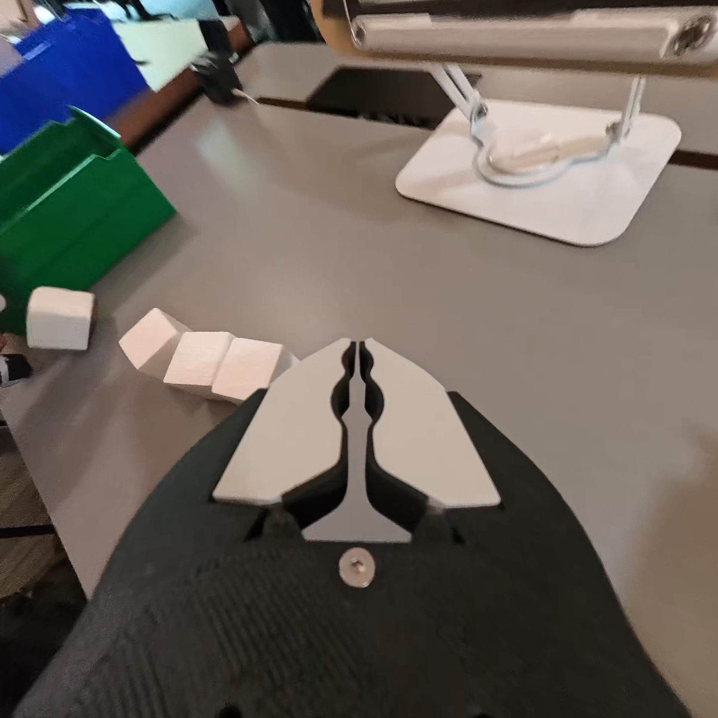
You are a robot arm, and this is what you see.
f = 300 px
Operator: Which is farther out, point (580, 511) or point (477, 441)?
Robot: That's point (580, 511).
Operator: What's the camera's distance to point (176, 678)?
Robot: Roughly 3.9 centimeters.
Operator: Between point (396, 489) and point (288, 260), which is nearer the lens?
Robot: Point (396, 489), by the look of it.
Operator: Give me the depth of point (312, 193).
Robot: Roughly 38.2 centimeters from the viewpoint.
Operator: Can you tell how far point (556, 501) is from the camera?
Robot: About 6.6 centimeters.
Operator: Q: distance between point (396, 489) and point (556, 501)?
Robot: They're about 3.5 centimeters apart.
